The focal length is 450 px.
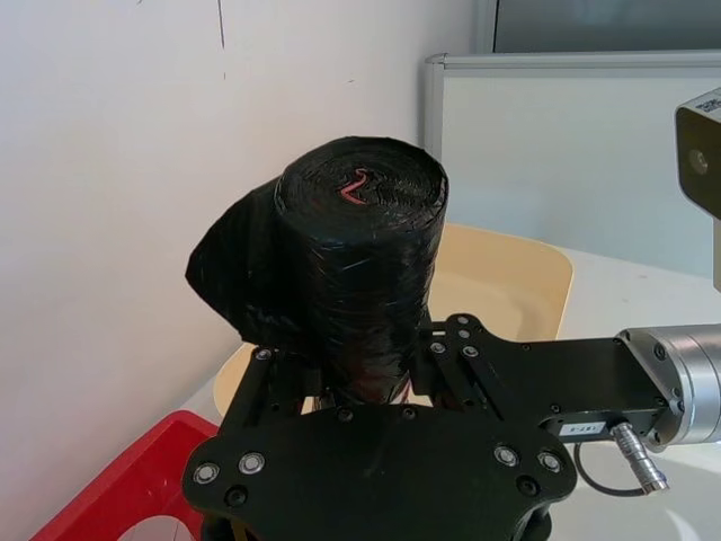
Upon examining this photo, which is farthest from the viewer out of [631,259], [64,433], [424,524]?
[631,259]

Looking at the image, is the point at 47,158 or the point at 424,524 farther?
the point at 47,158

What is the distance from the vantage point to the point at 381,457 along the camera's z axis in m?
0.10

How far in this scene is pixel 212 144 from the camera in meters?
0.42

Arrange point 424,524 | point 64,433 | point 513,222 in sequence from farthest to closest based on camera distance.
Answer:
point 513,222 → point 64,433 → point 424,524

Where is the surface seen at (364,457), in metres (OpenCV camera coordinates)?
(0.001, 0.041, 0.100)

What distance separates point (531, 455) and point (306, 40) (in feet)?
1.68

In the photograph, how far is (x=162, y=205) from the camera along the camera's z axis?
0.39 meters

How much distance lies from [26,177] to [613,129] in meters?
0.70

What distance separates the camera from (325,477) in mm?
95

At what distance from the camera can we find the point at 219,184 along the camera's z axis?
1.453 feet

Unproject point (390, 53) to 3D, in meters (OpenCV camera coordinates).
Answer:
(0.043, -0.328, 0.653)

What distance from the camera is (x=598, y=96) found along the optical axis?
2.069 feet

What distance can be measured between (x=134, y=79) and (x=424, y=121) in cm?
56.2

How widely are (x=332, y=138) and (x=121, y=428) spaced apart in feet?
1.36

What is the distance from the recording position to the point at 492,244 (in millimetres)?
549

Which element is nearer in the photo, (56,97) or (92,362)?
(56,97)

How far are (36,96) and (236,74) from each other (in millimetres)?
181

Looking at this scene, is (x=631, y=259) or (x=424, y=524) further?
(x=631, y=259)

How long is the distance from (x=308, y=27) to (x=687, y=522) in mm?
577

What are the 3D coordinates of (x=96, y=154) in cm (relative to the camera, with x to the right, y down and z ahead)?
(-20.1, -9.2, 33.4)

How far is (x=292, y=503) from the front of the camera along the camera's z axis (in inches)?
3.55

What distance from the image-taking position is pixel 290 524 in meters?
0.09
